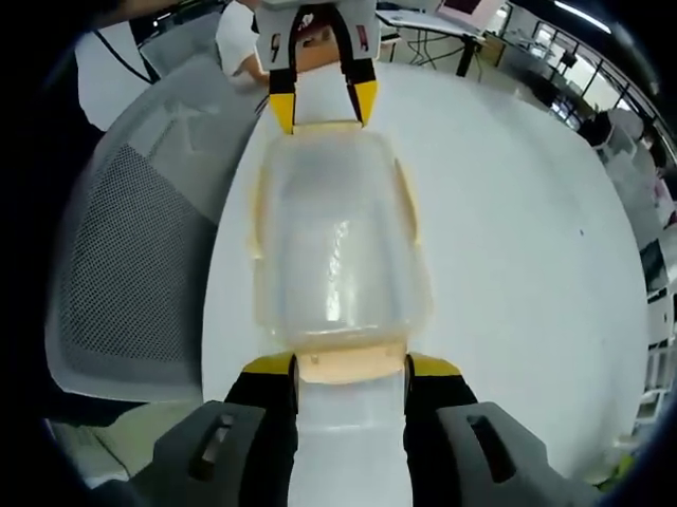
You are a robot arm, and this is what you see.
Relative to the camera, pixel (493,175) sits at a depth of 27.0cm.
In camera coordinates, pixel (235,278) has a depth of 21.3cm.
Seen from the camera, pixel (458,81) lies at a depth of 40.4cm.
